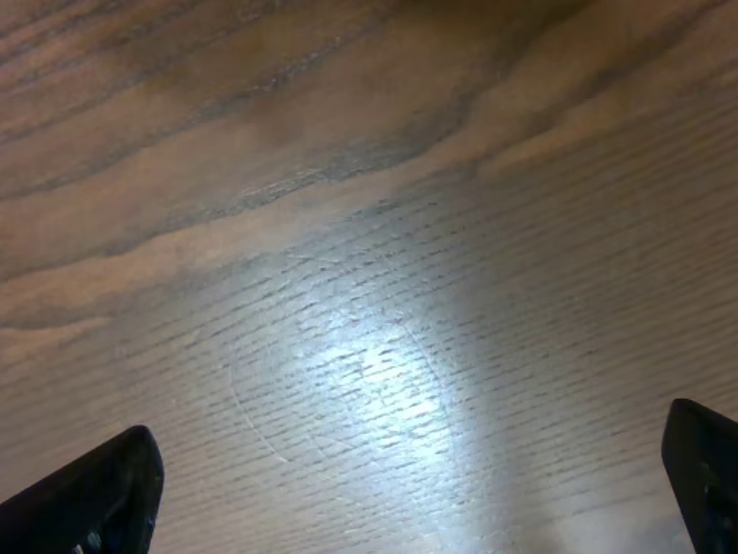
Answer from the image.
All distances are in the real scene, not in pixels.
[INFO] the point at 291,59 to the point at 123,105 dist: 5 centimeters.
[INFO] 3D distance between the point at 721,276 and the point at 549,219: 7 centimeters.
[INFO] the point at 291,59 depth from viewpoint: 15 centimeters.
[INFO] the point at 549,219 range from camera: 17 centimeters.
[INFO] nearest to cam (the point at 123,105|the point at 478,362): The point at 123,105.
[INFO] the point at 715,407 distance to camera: 20 centimeters.
